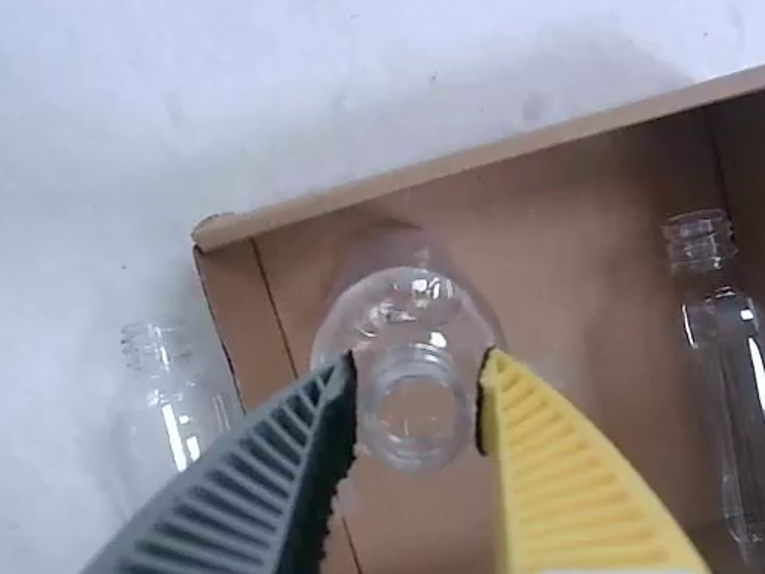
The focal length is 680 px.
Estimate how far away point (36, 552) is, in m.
0.23
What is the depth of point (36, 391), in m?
0.21
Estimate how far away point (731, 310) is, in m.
0.21
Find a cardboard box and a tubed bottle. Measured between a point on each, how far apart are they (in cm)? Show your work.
Cardboard box: at (549, 214), depth ≈ 21.1 cm
Tubed bottle: at (175, 413), depth ≈ 21.8 cm
Offset across the image ≈ 13.5 cm
Depth offset = 21.8 - 21.1 = 0.7 cm
Straight-line distance = √(offset across the image² + depth offset²) = √(13.5² + 0.7²) = 13.5 cm
